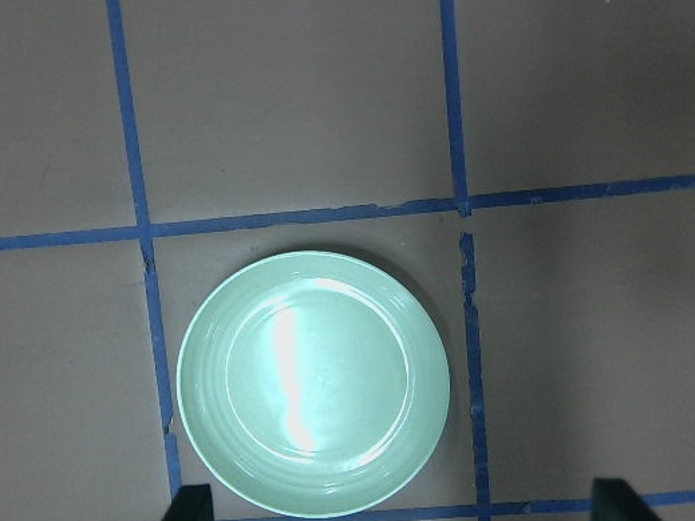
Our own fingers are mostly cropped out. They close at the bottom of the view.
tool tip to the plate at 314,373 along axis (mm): 314
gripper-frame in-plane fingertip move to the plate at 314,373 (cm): left 4, down 5
